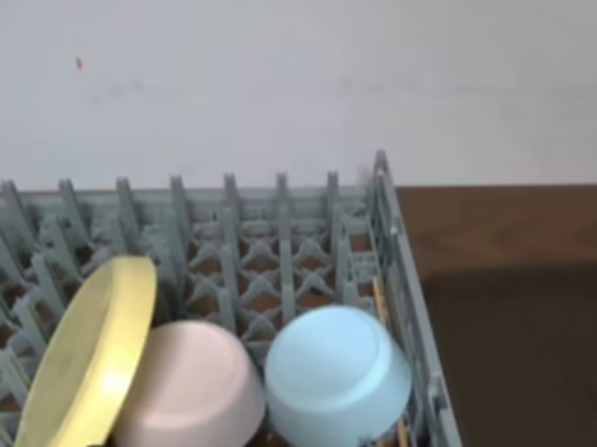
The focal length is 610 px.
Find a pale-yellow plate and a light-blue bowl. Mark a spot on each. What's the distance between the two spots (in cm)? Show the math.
Pale-yellow plate: at (92, 356), depth ≈ 37.3 cm
Light-blue bowl: at (337, 369), depth ≈ 44.9 cm
Difference across the image ≈ 14.6 cm
Depth difference = 44.9 - 37.3 = 7.6 cm
Total distance = √(difference across the image² + depth difference²) = √(14.6² + 7.6²) = 16.5 cm
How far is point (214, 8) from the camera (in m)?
0.60
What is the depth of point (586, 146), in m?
0.78
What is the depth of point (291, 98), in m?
0.68
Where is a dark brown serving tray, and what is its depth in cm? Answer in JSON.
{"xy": [596, 378], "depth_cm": 58.8}
